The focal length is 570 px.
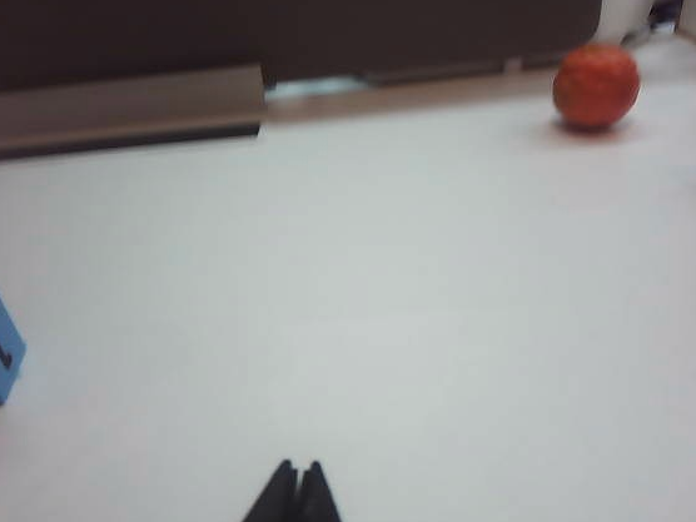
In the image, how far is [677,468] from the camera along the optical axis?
0.815ft

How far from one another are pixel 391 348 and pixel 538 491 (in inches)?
4.52

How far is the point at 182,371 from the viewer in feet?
1.107

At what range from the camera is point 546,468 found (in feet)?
0.840

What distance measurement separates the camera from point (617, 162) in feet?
1.649

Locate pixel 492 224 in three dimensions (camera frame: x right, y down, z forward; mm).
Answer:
(111, -28, 437)

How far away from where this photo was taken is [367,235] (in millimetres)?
445

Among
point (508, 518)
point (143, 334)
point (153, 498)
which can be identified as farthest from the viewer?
point (143, 334)

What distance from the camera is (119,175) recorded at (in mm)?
606

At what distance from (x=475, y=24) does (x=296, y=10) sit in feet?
0.723

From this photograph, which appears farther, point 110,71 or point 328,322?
point 110,71

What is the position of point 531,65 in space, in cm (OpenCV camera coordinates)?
(24.2, -25.8, 75.4)

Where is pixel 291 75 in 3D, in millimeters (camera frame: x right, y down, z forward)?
(-74, -241, 742)

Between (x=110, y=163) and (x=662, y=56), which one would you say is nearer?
(x=110, y=163)

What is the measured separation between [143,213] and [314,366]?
27.7 centimetres

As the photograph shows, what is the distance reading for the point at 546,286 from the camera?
0.367 metres

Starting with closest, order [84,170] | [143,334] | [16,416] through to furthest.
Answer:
1. [16,416]
2. [143,334]
3. [84,170]

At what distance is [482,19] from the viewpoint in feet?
2.303

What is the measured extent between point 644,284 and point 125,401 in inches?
12.56

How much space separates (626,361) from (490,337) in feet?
0.237

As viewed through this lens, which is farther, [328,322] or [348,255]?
[348,255]

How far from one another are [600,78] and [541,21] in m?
0.222

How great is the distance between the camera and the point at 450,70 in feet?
2.469
